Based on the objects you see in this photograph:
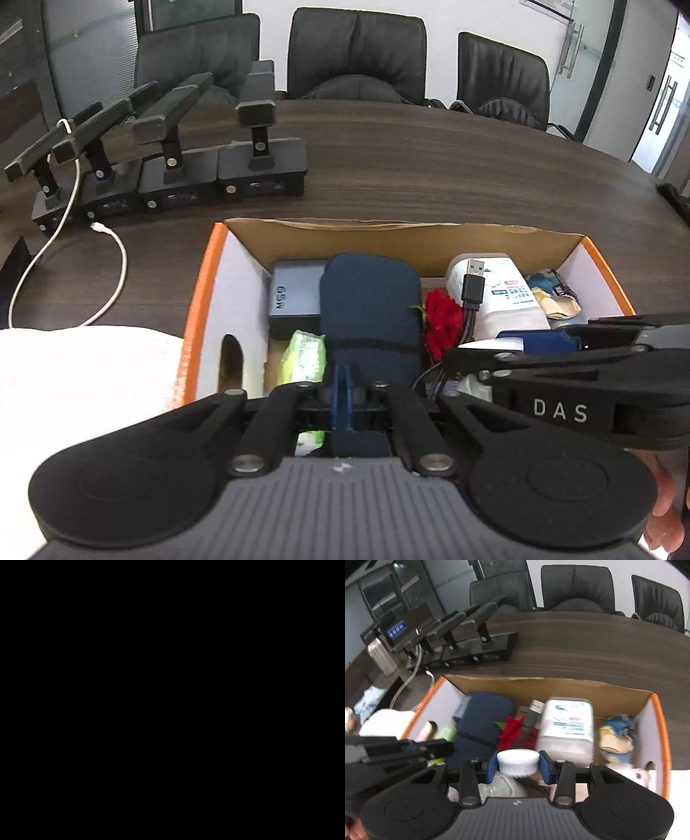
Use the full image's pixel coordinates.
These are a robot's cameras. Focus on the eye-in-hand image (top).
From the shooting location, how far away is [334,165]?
0.406 metres

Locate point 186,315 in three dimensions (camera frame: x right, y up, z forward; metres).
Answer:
(-0.132, -0.021, 0.247)

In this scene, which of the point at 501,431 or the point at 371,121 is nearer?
the point at 501,431

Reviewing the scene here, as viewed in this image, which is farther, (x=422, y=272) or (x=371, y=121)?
(x=371, y=121)

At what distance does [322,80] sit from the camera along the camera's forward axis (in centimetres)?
91.0

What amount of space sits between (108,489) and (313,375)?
5.15 inches

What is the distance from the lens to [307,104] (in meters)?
0.561

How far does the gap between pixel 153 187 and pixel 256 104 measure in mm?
160

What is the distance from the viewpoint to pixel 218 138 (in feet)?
1.483

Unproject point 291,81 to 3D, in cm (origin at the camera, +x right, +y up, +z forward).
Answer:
(-17.9, 69.9, 90.1)

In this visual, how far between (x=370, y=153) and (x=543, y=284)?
0.987 ft

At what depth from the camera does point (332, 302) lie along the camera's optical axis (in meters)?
0.198

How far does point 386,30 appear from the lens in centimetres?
81.2

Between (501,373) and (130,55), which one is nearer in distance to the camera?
(501,373)

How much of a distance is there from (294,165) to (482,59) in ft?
3.902

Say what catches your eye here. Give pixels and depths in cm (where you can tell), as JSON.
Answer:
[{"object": "dark wooden table", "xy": [431, 172], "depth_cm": 41.7}, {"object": "white cloth", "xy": [77, 380], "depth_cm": 18.3}, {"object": "orange-edged cardboard box", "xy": [201, 302], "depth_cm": 17.0}, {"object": "USB plug", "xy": [474, 281], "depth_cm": 20.3}, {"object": "grey charger", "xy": [293, 296], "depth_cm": 22.2}, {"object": "white cable", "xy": [125, 267]}]

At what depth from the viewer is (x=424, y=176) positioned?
407mm

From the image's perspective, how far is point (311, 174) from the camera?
1.278 feet
